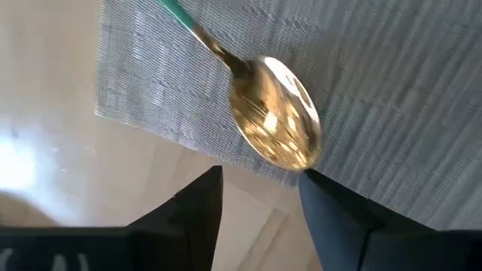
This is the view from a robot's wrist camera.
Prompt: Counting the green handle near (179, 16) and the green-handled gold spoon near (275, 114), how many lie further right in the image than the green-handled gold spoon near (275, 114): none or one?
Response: None.

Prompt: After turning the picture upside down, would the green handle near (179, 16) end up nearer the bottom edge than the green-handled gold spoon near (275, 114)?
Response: Yes.

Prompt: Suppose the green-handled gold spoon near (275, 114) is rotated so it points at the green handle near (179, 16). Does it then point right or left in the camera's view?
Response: Left.

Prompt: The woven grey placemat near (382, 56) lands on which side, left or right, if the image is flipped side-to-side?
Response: Left.

